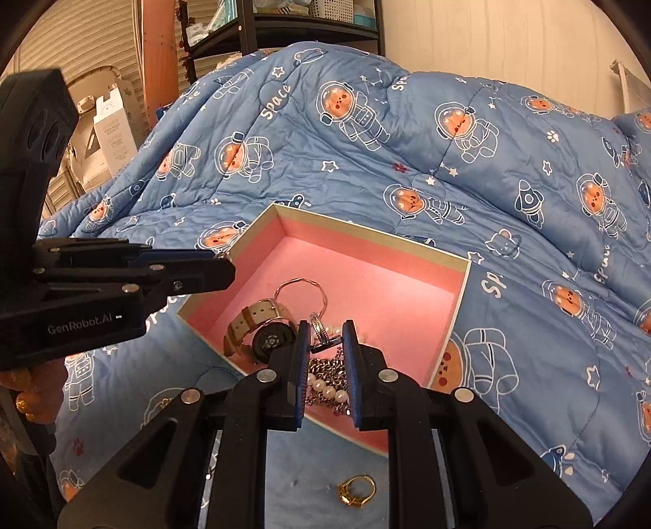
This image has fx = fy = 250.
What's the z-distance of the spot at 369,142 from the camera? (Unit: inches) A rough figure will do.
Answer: 14 in
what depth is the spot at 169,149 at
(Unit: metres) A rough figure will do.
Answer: 0.40 m
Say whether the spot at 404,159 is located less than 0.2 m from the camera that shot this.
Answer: no
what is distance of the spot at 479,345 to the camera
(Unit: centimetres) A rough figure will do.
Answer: 17 cm
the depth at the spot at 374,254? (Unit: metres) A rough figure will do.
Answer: 0.23 m
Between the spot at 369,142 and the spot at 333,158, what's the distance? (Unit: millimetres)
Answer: 63 mm
